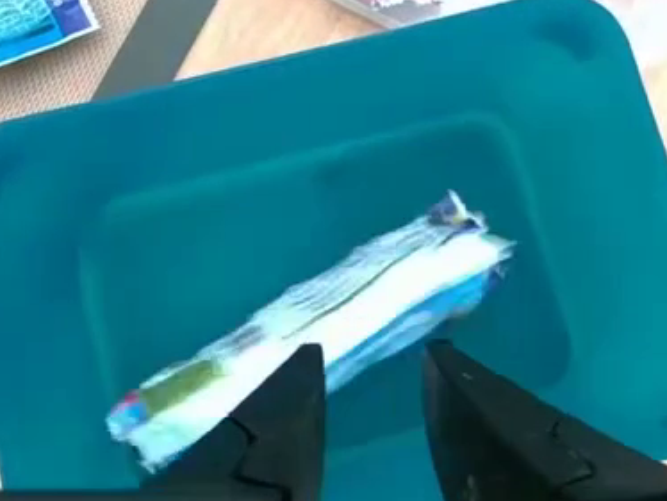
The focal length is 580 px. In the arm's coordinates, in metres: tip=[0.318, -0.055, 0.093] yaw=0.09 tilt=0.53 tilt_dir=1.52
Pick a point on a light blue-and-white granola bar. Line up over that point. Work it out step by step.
Light blue-and-white granola bar: at (311, 325)
Going straight down, the gripper lands at: (331, 360)
Offset right in the picture: about -0.007 m
Offset up in the picture: about 0.011 m
Picture right, in the arm's axes = (cos(yaw), sin(yaw)) = (cos(0.09), sin(0.09)) = (0.996, 0.090)
Picture up, in the arm's axes = (-sin(yaw), cos(yaw)) = (-0.090, 0.996)
Move = offset right * picture right + offset up * picture up = -0.007 * (0.996, 0.090) + 0.011 * (-0.090, 0.996) = (-0.008, 0.010) m
Goal = tip + move = (0.318, -0.055) + (-0.008, 0.010) = (0.310, -0.045) m
Distance to move = sqrt((-0.008)^2 + 0.010^2) = 0.013 m
Lined up before moving (within 0.02 m)? 0.013 < 0.02, so yes
